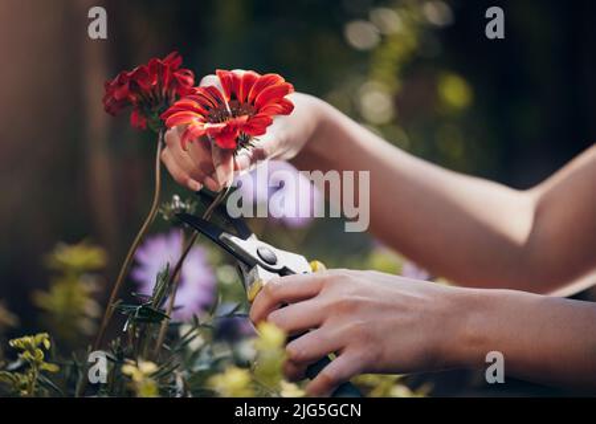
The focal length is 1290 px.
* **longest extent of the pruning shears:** 0.186 m.
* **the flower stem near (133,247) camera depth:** 0.954 m.
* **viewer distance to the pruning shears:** 0.918 m.
